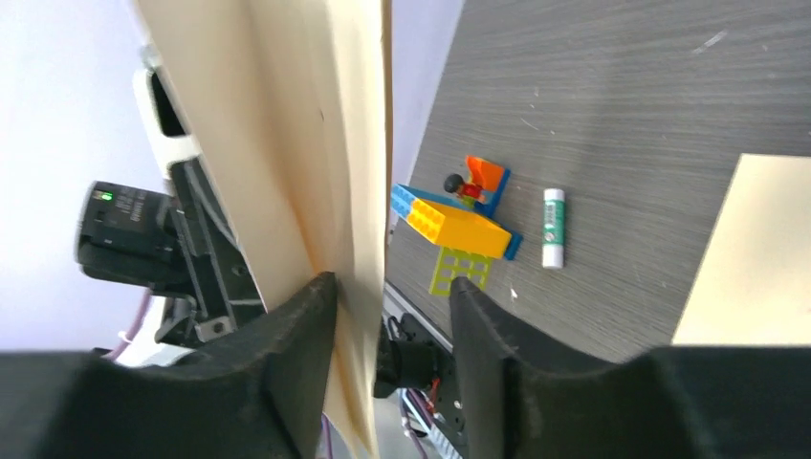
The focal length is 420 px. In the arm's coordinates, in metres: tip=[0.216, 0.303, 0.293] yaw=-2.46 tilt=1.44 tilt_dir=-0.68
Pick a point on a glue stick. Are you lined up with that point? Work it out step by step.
Glue stick: at (553, 195)
Going straight down, the gripper lands at: (392, 284)
Gap right in the image ≈ -0.107 m, after correcting for the viewing angle (in raw pixels, the point is right of the landing spot)
Gap up in the image ≈ 0.174 m
Image right, in the arm's axes = (cos(yaw), sin(yaw)) = (cos(-2.46), sin(-2.46)) = (-0.777, -0.630)
Image up, in the arm's axes = (-sin(yaw), cos(yaw)) = (0.630, -0.777)
Move = gap right × image right + gap up × image up = -0.107 × (-0.777, -0.630) + 0.174 × (0.630, -0.777) = (0.193, -0.068) m
Target = tip + move = (0.216, 0.303) + (0.193, -0.068) = (0.409, 0.235) m
Length of the move = √(0.193² + (-0.068)²) = 0.205 m
Lined up (within 0.02 m)? 0.205 ≥ 0.02, so no
